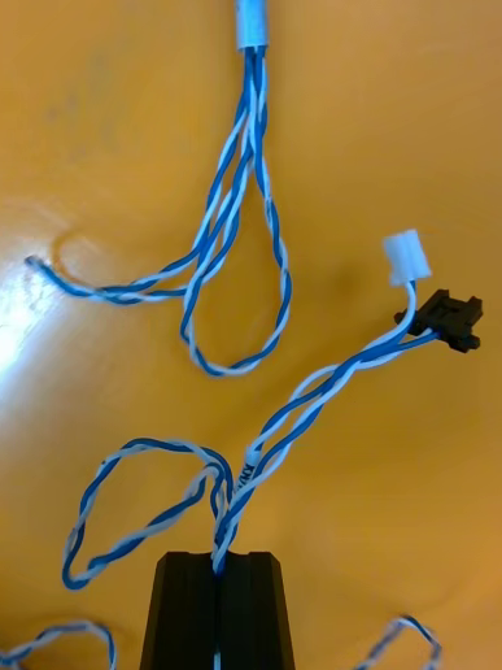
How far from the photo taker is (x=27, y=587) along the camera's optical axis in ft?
0.47

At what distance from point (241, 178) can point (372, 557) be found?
0.337ft

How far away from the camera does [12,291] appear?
4.31 inches

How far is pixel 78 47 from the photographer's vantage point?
0.301 ft

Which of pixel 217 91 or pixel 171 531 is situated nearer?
pixel 217 91

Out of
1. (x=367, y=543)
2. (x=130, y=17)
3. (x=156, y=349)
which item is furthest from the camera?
(x=367, y=543)

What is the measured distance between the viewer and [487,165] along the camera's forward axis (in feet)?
0.33

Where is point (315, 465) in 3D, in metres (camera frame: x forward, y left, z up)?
(0.127, -0.016, -0.032)

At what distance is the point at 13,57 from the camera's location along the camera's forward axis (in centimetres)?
9.2

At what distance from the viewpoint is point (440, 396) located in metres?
0.12

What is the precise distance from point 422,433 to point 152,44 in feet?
0.33

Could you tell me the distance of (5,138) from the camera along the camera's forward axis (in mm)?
98

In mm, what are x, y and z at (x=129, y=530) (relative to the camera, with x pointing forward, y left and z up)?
(134, 32, -51)

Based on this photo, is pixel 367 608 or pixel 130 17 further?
pixel 367 608

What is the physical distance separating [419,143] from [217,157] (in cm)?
3.9

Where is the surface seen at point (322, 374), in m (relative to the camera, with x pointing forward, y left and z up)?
(0.117, -0.016, -0.009)

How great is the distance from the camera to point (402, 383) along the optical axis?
11.8 centimetres

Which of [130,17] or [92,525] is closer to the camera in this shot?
[130,17]

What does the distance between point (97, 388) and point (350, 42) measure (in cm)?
8.9

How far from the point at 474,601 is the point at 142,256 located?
0.419 ft

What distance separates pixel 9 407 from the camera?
12.0 centimetres

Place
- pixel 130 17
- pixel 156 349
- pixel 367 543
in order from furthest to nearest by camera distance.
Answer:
1. pixel 367 543
2. pixel 156 349
3. pixel 130 17
